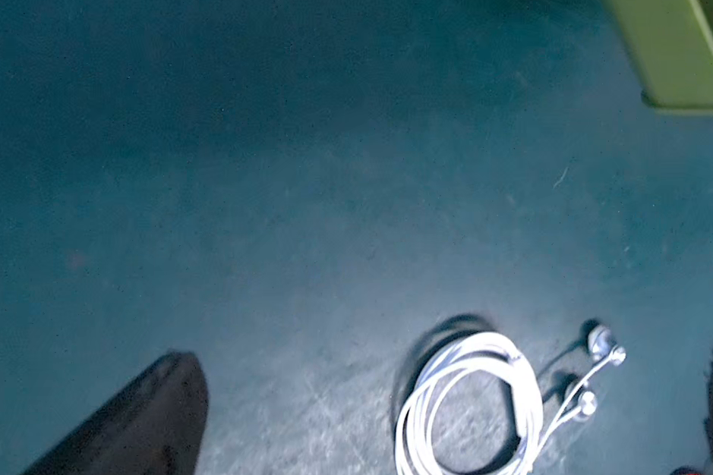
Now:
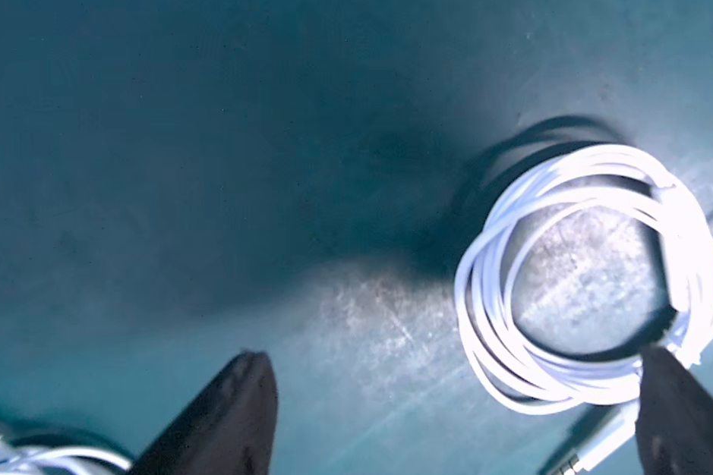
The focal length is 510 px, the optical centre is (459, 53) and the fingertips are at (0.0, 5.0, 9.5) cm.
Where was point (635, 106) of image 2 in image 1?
[500, 309]
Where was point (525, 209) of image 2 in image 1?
[440, 374]
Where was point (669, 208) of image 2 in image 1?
[516, 370]
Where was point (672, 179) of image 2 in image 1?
[518, 353]
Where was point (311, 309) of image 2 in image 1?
[303, 445]
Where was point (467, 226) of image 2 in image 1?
[405, 385]
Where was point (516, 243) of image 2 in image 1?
[435, 396]
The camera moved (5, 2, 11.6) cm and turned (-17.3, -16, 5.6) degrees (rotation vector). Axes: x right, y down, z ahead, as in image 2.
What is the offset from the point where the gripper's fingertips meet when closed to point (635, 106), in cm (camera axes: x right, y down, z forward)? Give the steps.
Same point in image 1: (500, 309)
Lens distortion: small, but non-square pixels can throw off triangulation
Estimated depth ≈ 13.1 cm
Right of the camera = (x − centre x) × depth ÷ focal length = (635 − 459) × 13.1 ÷ 510 = 4.5 cm
Down from the camera = (y − centre y) × depth ÷ focal length = (106 − 53) × 13.1 ÷ 510 = 1.4 cm
From the fingertips = (right, down, depth) − fingertips = (4.5, 1.4, 13.1) − (0.0, 5.0, 9.5) = (4.5, -3.6, 3.6) cm
Between the fingers? no
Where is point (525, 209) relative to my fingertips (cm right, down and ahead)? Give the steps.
Same point in image 1: (440, 374)
Lens distortion: small
With the camera's turn undone = (440, 374) rotated by (17.3, 16, -5.6) degrees = (601, 189)
Shift in x = 601 − 525 = 76 px
Pixels from centre = 601 − 459 = 142 px
Depth = (focal length × move right − pixels from centre × move ahead) ÷ shift = (510 × 5 − 142 × 11.6) ÷ 76 = (2550 − 1647.2) ÷ 76 = 902.8 ÷ 76 = 11.9 cm
Right of the camera ≈ 1.5 cm
Down from the camera ≈ 3.4 cm
From the fingertips = (right, down, depth) − fingertips = (1.5, 3.4, 11.9) − (0.0, 5.0, 9.5) = (1.5, -1.6, 2.4) cm
Between the fingers? no
